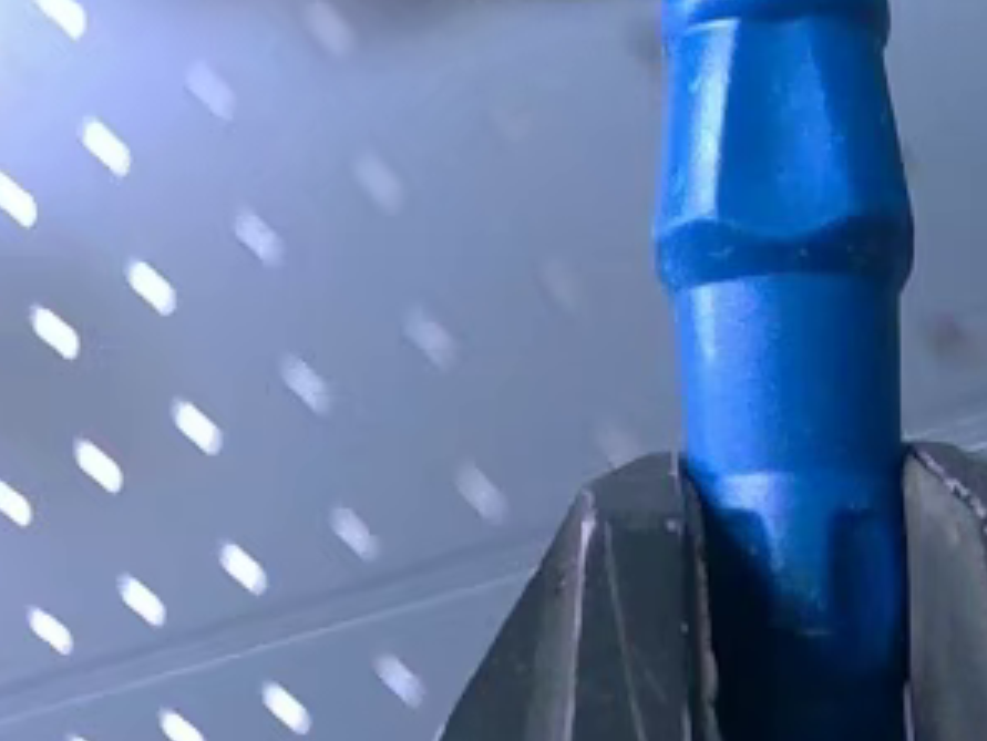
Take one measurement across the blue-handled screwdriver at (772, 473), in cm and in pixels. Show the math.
Actual size: about 1.5 cm
Endpoints: (690, 475), (899, 471)
Size in pixels = sqrt((899 - 690)^2 + (475 - 471)^2) = 209 px
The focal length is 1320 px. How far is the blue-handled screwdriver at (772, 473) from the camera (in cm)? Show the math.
Depth = focal length * actual size / size in pixels = 1320 * 1.5 / 209 = 9.5 cm
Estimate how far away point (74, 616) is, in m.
0.221
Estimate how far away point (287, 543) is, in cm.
20.6
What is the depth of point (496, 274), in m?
0.188
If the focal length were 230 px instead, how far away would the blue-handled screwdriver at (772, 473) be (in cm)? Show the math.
Depth = focal length * actual size / size in pixels = 230 * 1.5 / 209 = 1.7 cm
